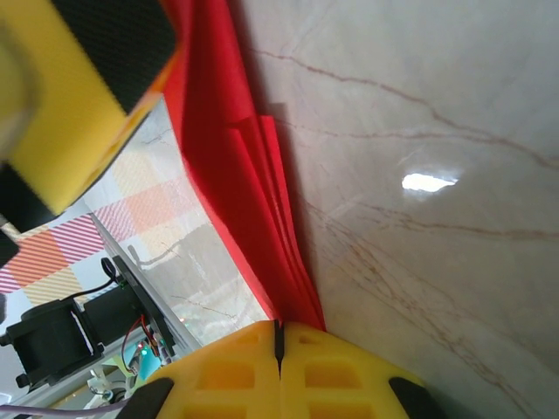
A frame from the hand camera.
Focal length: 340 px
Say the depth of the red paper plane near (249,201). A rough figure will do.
3 in.

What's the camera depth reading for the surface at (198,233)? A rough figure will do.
5 in.

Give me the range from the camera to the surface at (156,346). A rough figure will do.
18 in.

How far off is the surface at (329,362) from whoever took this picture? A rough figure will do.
3 in.

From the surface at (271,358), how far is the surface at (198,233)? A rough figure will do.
3 in.

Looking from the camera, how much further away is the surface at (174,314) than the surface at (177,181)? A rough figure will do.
7 in.

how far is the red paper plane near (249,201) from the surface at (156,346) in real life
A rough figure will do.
17 in.

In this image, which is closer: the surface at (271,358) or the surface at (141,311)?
The surface at (271,358).

